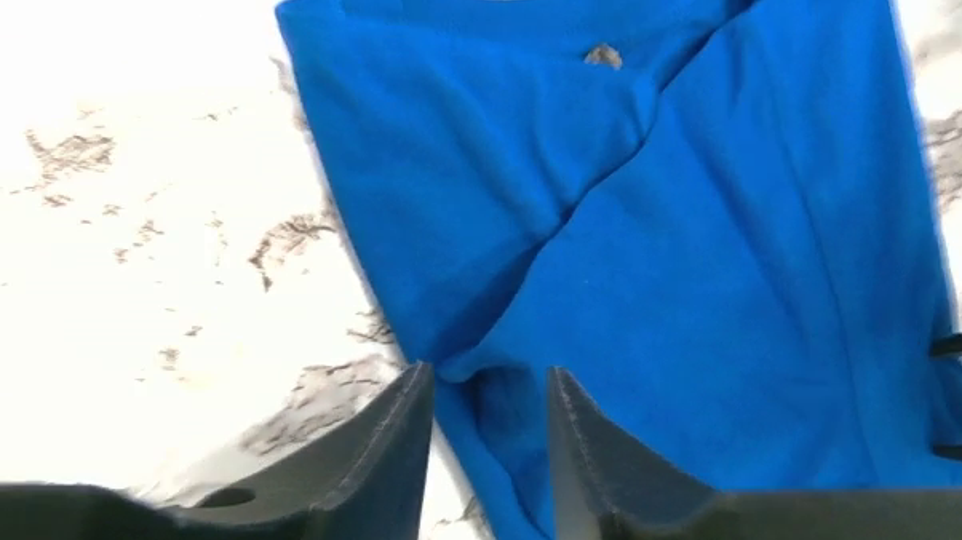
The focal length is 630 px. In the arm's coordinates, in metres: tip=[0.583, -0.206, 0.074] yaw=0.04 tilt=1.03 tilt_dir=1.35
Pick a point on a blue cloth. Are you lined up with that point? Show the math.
Blue cloth: at (694, 226)
Going straight down, the gripper lands at: (449, 378)
Offset right in the image ≈ 0.089 m
Offset up in the image ≈ 0.051 m
Image right, in the arm's axes = (cos(yaw), sin(yaw)) = (cos(0.04), sin(0.04)) = (0.999, 0.040)
Image up, in the arm's axes = (-sin(yaw), cos(yaw)) = (-0.040, 0.999)
Move = offset right · image right + offset up · image up = 0.089 · (0.999, 0.040) + 0.051 · (-0.040, 0.999) = (0.087, 0.055) m
Target = tip + move = (0.583, -0.206) + (0.087, 0.055) = (0.670, -0.151) m
Distance to move = √(0.087² + 0.055²) = 0.103 m
Lined up (within 0.02 m)? 0.103 ≥ 0.02, so no
